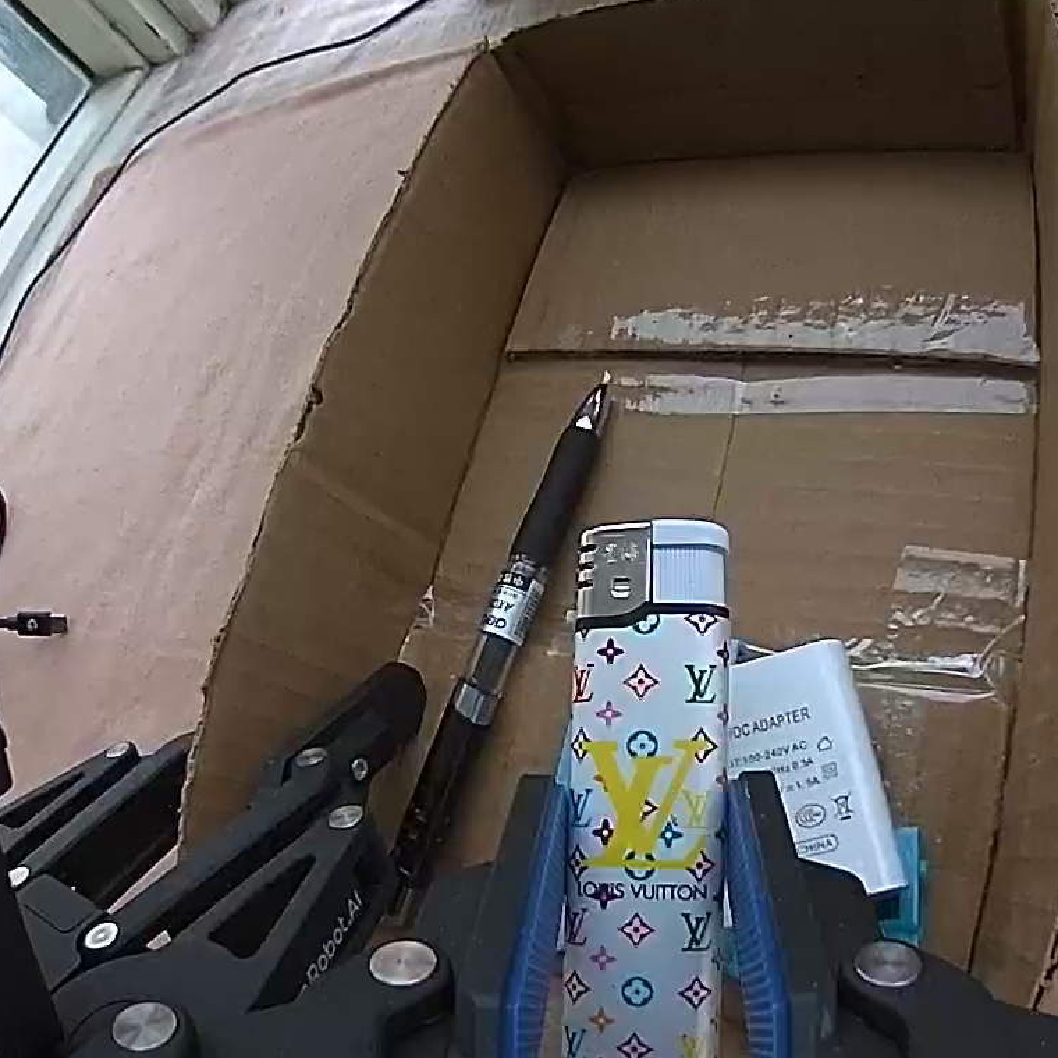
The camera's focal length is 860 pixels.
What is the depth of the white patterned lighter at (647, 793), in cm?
11.8
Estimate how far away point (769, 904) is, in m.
0.091
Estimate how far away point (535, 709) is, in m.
0.210
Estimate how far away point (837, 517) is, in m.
0.201
